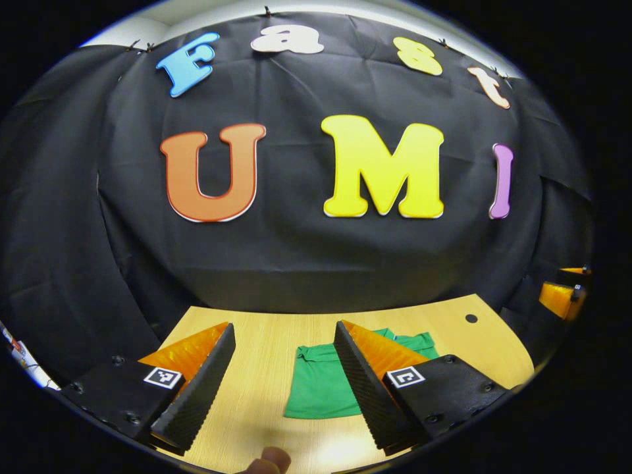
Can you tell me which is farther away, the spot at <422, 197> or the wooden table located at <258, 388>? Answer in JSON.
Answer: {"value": "spot at <422, 197>"}
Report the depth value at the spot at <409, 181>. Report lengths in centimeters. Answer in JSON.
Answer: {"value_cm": 51.3}
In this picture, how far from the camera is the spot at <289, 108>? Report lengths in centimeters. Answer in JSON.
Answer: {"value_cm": 46.7}
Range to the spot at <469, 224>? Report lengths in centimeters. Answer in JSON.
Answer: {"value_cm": 53.7}
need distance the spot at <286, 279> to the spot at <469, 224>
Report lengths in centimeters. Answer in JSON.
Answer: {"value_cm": 60.1}
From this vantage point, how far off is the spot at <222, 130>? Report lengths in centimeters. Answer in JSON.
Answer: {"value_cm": 47.0}
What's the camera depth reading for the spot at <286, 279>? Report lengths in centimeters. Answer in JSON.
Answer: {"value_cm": 56.8}
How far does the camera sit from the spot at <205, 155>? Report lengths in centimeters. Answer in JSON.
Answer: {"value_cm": 48.2}
